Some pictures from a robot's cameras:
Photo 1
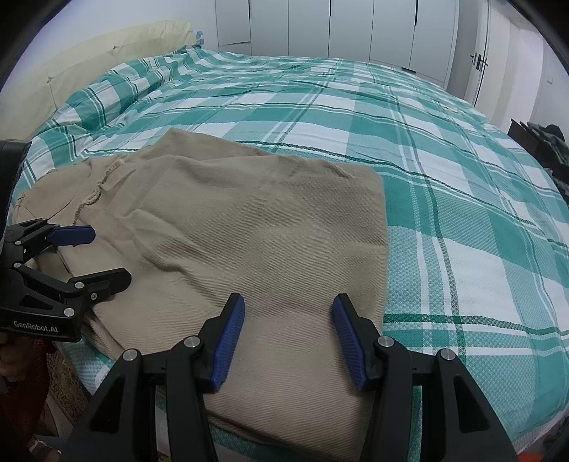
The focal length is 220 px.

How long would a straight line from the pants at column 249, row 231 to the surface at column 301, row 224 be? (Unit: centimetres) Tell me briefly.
Close to 3.6 centimetres.
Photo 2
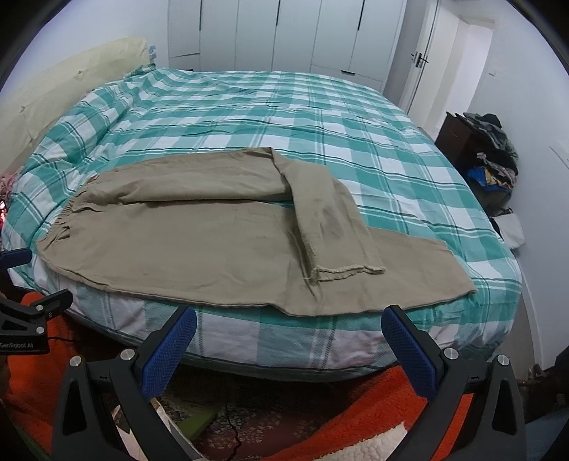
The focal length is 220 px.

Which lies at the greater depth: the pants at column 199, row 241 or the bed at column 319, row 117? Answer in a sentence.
The bed is the more distant one.
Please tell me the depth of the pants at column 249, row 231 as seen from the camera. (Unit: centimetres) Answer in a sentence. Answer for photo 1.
I'd estimate 14.3 centimetres.
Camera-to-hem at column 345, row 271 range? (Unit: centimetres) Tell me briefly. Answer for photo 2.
Close to 30.2 centimetres.
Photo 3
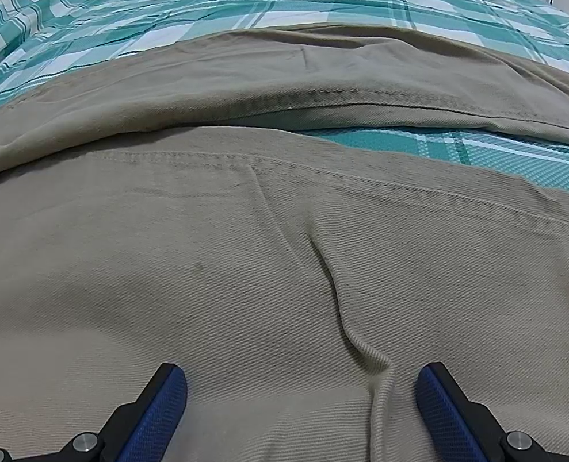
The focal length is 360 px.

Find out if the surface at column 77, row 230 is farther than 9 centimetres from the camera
Yes.
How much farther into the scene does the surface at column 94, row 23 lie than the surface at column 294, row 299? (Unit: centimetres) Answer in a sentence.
The surface at column 94, row 23 sits 46.7 centimetres further back.
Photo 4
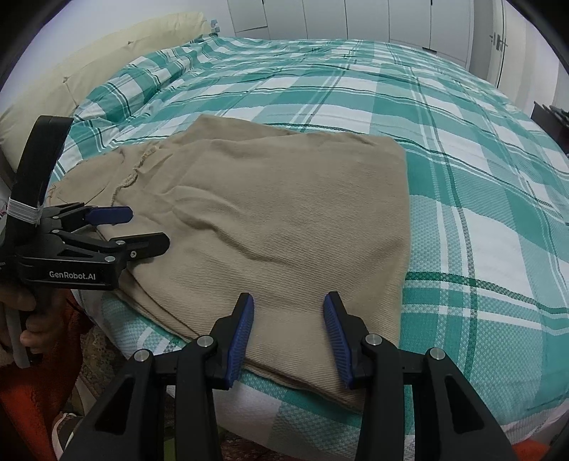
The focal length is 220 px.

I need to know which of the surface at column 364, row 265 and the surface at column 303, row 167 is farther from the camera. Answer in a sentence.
The surface at column 303, row 167 is deeper.
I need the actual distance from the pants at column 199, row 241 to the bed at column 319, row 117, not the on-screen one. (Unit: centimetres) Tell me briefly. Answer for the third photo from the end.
Around 64.5 centimetres.
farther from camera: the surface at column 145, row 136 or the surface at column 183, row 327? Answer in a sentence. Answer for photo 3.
The surface at column 145, row 136, it's more distant.
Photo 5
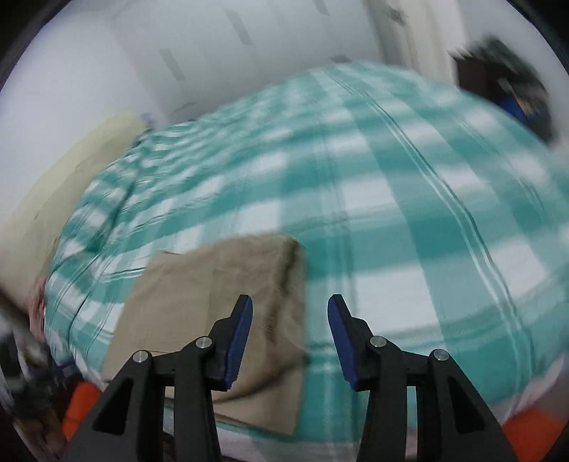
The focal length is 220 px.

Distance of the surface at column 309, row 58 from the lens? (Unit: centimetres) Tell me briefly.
Somewhere near 151.1 centimetres.
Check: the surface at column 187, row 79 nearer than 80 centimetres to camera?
No.
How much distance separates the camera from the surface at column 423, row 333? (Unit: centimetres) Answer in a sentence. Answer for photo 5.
It's about 15.8 centimetres away.
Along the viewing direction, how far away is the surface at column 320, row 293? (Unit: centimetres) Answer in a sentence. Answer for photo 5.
The depth is 23.3 centimetres.
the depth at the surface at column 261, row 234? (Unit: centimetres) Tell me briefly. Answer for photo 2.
About 35.5 centimetres from the camera.
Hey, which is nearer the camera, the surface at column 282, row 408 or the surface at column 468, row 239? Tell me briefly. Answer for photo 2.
Going with the surface at column 468, row 239.
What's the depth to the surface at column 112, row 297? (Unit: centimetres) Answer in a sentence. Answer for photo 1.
It's roughly 11.7 centimetres from the lens.
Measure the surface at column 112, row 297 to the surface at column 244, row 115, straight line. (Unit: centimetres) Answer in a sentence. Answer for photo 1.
It's about 33.3 centimetres.
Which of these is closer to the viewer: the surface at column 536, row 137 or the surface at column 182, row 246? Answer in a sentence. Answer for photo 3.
That's the surface at column 182, row 246.
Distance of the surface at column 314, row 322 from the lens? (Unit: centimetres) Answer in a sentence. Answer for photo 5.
It's about 21.3 centimetres away.
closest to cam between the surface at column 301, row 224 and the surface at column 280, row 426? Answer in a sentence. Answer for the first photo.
The surface at column 280, row 426 is the nearer one.
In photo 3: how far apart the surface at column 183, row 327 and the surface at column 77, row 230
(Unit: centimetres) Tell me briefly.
About 7.8 centimetres, straight-line.
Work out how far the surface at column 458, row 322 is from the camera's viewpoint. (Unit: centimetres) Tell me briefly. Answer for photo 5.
Looks like 14.6 centimetres.
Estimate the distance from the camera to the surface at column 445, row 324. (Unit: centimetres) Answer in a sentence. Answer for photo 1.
That's 10.2 centimetres.
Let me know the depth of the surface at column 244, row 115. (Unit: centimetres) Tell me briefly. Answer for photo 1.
About 32.2 centimetres from the camera.
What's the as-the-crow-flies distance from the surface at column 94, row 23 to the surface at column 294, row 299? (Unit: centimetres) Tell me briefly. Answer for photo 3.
roughly 78.6 centimetres
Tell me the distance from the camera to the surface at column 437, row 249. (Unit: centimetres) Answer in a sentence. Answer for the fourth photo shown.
The surface at column 437, row 249 sits about 13.2 centimetres away.
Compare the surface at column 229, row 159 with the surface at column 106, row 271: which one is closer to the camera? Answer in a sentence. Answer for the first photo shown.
The surface at column 106, row 271 is nearer the lens.
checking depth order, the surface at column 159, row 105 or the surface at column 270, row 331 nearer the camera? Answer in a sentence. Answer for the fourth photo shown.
That's the surface at column 270, row 331.
